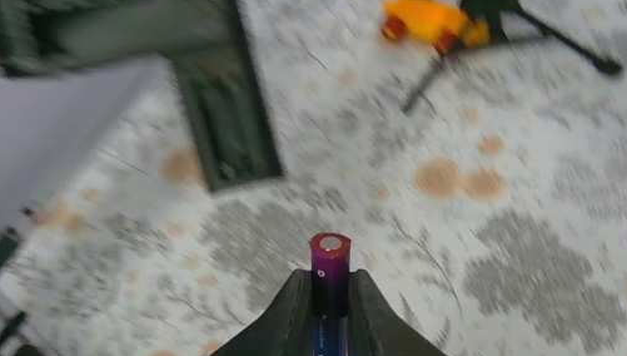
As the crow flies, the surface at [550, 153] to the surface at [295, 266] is 240 millimetres.
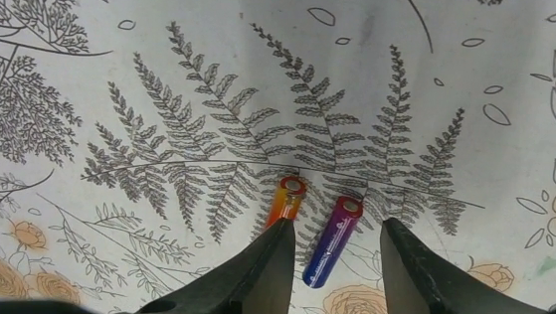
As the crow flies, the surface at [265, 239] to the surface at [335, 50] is 60 millimetres.
